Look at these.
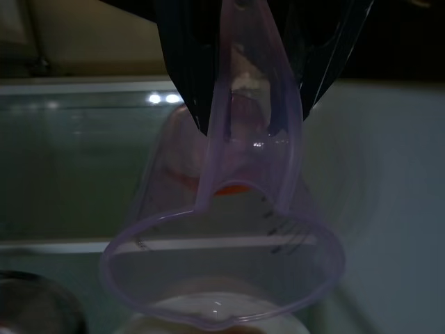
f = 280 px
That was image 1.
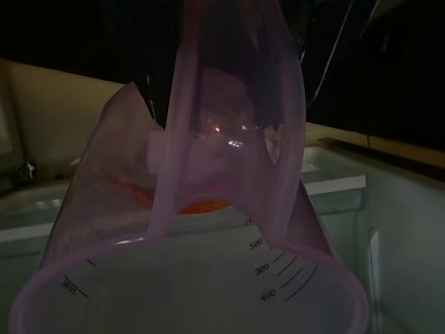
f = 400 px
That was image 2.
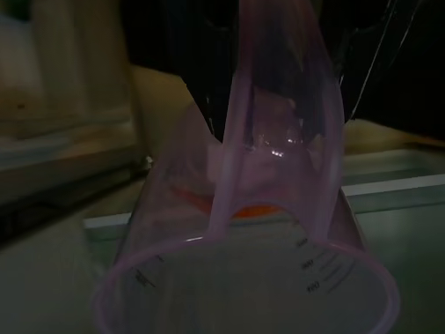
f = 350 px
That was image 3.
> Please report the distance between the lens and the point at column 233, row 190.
7.0cm.
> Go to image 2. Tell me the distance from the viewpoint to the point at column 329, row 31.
7.0cm.
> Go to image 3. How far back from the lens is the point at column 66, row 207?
41.4cm.
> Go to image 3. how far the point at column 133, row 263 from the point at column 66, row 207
36.8cm.
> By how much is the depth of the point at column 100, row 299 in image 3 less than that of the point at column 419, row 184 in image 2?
21.4cm.
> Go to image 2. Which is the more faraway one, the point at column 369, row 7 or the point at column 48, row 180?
The point at column 48, row 180.
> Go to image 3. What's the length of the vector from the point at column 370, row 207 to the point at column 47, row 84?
38.3cm.
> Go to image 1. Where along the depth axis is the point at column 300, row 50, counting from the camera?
6.7cm.
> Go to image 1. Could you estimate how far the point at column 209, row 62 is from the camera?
6.7cm.
